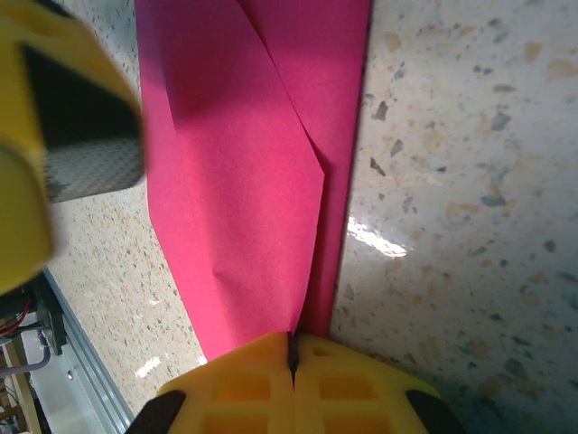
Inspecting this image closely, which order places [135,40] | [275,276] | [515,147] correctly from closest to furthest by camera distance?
1. [515,147]
2. [275,276]
3. [135,40]

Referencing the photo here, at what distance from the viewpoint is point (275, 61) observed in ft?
0.242

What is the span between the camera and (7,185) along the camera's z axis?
0.037 metres

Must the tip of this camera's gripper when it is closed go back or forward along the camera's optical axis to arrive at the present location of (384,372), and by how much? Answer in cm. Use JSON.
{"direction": "back", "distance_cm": 2.3}

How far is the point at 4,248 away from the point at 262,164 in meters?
0.054

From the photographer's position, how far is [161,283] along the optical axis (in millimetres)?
154

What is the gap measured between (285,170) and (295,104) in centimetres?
1.4

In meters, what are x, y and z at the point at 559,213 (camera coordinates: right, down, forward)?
(0.037, -0.001, 0.049)

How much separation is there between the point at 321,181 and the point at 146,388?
0.625 ft

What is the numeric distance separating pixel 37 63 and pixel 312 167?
0.166 feet

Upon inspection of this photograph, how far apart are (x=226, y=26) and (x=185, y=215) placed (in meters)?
0.062

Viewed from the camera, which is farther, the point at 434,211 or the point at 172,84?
the point at 172,84

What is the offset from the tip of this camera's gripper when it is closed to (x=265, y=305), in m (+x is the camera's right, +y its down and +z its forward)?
(-0.008, -0.012, 0.001)

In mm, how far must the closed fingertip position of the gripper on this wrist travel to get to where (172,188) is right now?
69

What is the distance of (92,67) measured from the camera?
0.061m

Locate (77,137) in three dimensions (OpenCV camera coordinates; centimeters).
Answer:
(-3.7, -1.4, 6.1)

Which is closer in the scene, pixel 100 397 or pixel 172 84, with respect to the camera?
pixel 172 84

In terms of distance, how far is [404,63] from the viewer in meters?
0.059

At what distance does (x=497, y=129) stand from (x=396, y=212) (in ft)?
0.071

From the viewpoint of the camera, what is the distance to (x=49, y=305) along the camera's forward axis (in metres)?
0.350

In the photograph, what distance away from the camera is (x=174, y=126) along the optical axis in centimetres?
10.4

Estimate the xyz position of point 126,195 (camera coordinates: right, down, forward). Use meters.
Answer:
(-0.074, -0.011, 0.160)

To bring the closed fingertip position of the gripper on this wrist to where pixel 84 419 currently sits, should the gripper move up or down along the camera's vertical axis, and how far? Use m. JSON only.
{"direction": "down", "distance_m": 0.183}

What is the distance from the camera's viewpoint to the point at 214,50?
85mm

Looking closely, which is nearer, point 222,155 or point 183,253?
point 222,155

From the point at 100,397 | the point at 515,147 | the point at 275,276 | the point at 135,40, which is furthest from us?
the point at 100,397

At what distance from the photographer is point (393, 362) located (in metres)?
0.075
